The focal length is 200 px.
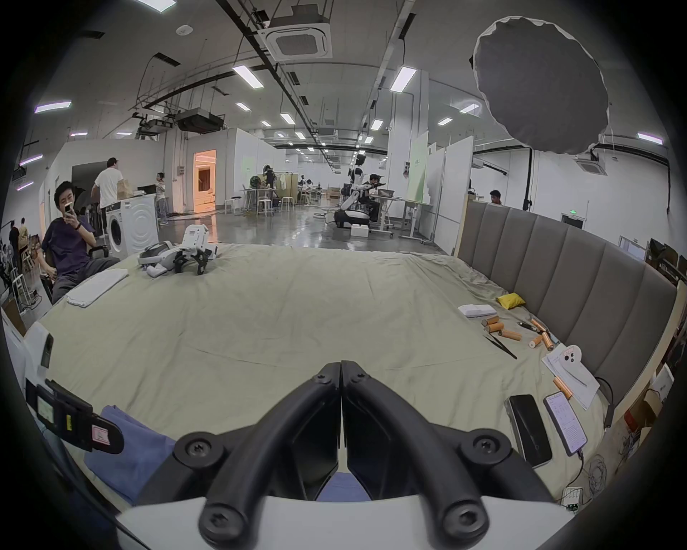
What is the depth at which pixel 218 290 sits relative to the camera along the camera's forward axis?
562 millimetres

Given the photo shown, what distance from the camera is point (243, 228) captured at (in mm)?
3719

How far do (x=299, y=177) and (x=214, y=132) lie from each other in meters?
3.526

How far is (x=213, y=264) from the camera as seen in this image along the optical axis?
74.4 cm

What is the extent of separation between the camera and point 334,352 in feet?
1.295

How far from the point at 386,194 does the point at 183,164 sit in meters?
6.841

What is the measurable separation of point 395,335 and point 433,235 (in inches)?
130.77

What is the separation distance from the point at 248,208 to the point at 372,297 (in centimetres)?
628.5

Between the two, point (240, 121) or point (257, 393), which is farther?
point (240, 121)

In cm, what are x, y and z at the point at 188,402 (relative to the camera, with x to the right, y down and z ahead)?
(-25.5, 20.8, 22.5)

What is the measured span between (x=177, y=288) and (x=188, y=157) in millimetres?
7721

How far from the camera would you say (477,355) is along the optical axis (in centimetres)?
38.6

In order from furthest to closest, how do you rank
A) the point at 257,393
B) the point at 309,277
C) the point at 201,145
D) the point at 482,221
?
the point at 201,145 > the point at 482,221 > the point at 309,277 > the point at 257,393

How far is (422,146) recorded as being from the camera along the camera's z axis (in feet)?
10.485

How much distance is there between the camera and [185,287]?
0.555 metres

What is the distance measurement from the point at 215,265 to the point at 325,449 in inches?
33.47

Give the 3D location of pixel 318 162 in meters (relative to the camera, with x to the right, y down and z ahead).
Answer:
(-0.870, -3.832, 6.198)

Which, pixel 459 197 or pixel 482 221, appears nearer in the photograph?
pixel 482 221

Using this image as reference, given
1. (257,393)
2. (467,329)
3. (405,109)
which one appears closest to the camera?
(257,393)

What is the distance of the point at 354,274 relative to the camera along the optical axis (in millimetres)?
763

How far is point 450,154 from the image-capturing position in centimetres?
253.4

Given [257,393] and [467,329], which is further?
[467,329]

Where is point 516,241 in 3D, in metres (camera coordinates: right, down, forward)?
(0.695, -0.139, 0.620)
